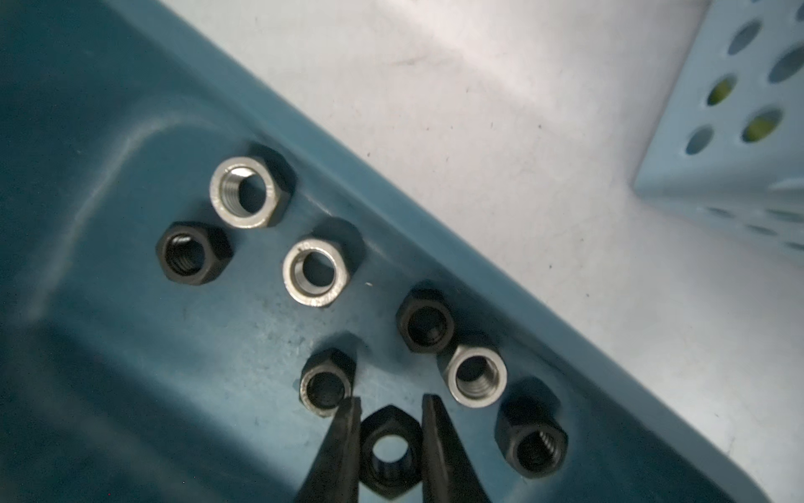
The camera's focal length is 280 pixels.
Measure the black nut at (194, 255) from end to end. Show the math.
True span: about 2.1 cm
Edges: (194, 222), (194, 284)
Span in the image = 284 - 222 = 62 px
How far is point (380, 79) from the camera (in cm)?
10.6
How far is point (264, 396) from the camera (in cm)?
12.1
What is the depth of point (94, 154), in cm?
10.6
